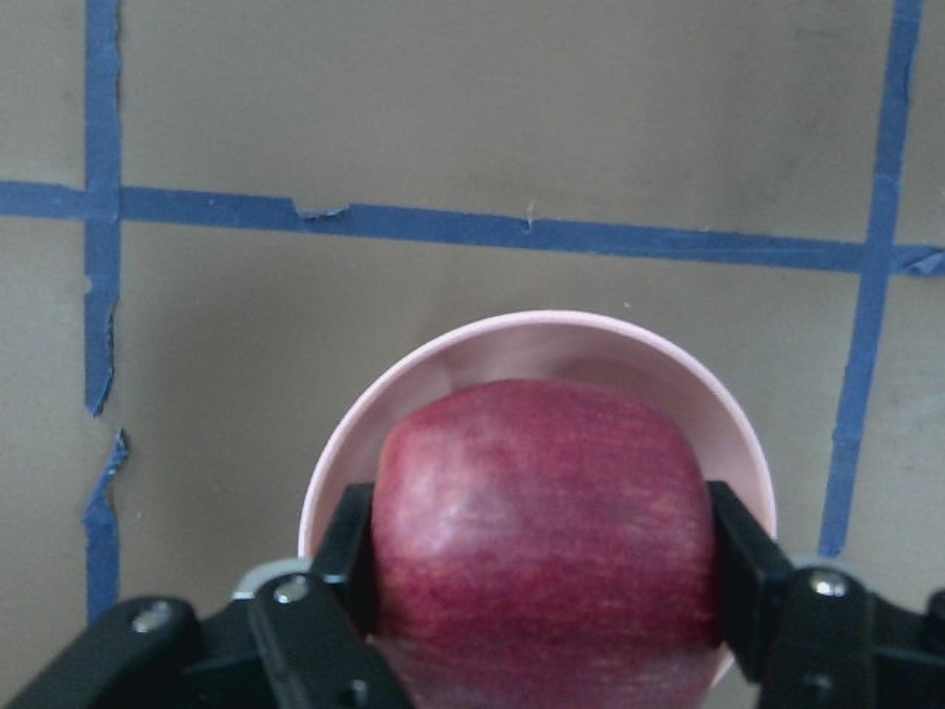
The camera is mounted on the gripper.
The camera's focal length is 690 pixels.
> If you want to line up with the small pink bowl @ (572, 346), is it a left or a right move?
right
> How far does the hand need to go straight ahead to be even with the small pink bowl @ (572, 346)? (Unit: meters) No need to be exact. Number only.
0.06
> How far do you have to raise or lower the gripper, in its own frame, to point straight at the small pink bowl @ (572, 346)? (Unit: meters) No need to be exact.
0.03 up
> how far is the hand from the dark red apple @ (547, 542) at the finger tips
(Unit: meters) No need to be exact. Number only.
0.04
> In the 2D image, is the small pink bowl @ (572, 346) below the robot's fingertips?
no
